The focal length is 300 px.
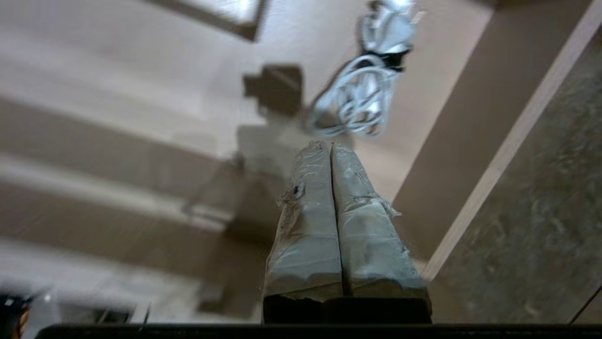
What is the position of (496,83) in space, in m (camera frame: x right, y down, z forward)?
(0.197, -0.087, 0.300)

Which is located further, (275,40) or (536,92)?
(275,40)

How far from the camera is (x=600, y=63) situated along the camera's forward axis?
322 millimetres

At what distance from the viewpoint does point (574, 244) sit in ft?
0.988

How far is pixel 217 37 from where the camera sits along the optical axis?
324mm

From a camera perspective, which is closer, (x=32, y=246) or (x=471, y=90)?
(x=32, y=246)

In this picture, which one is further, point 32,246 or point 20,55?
point 20,55

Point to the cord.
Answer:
(359, 101)

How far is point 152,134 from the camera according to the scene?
35.6 cm

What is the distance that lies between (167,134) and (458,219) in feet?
1.103

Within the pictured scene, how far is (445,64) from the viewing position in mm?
357

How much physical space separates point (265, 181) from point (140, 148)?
150 millimetres

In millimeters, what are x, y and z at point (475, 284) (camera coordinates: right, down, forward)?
(235, 155, 402)

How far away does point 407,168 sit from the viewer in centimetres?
40.8

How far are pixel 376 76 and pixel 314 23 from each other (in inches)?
3.71

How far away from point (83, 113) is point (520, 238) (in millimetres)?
530

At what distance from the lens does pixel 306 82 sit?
0.353 m

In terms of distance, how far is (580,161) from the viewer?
1.035 ft
